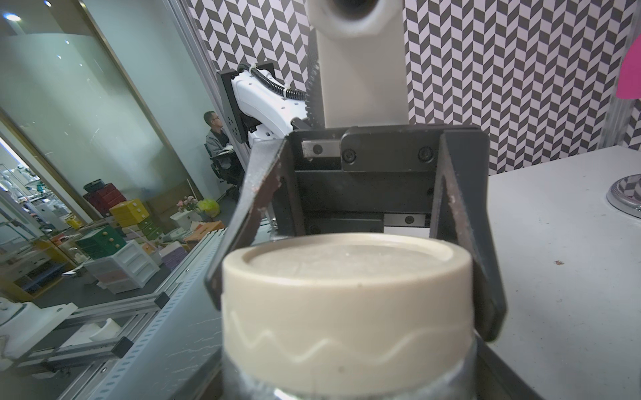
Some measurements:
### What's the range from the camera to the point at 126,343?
45 cm

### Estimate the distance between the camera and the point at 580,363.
26 cm

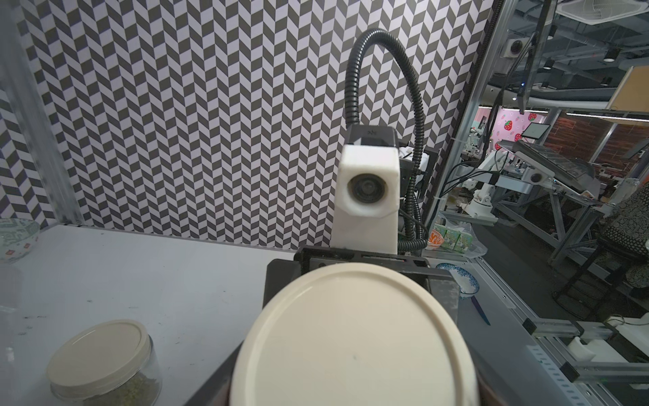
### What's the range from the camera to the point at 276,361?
7 cm

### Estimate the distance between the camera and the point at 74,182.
59 cm

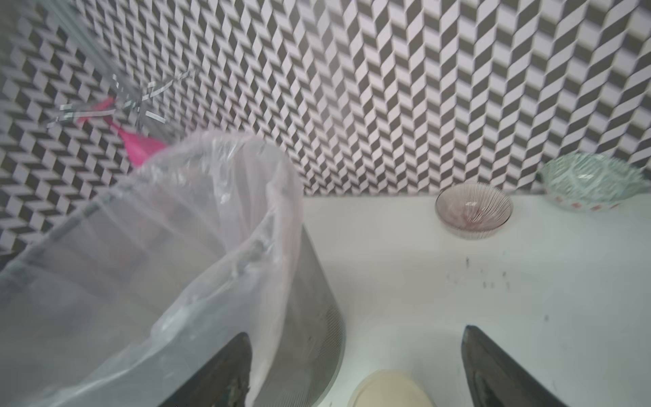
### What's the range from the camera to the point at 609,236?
35 cm

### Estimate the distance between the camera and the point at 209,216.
28 cm

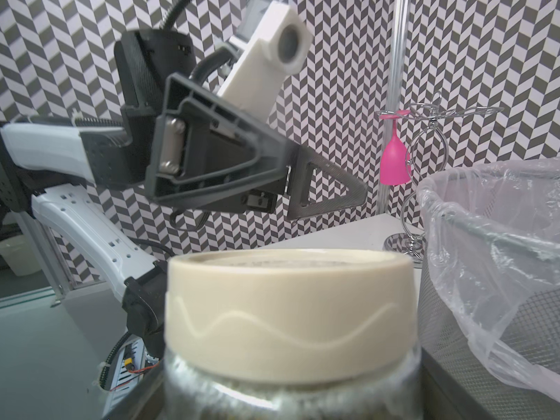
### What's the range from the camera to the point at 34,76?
47 cm

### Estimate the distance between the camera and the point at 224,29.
57 cm

